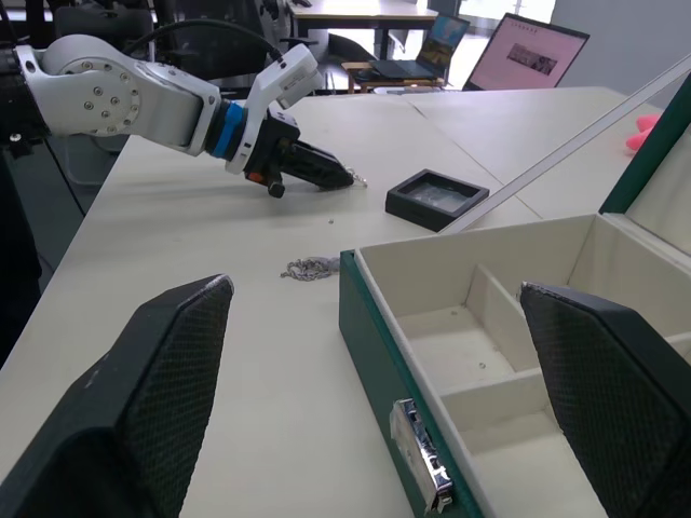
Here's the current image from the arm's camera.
The spot at column 19, row 410 to the spot at column 385, row 96, how far? Answer in inches. Number only.
24.8
Taking depth into account, what's the distance between the spot at column 352, row 354 and the spot at column 353, row 264? Answer in inches. Number only.
2.0
please estimate depth for the spot at column 353, row 264
Answer in inches. Number only.
8.7
Guess how far the spot at column 19, row 410 is from the lens. Answer in inches. Number only.
8.2
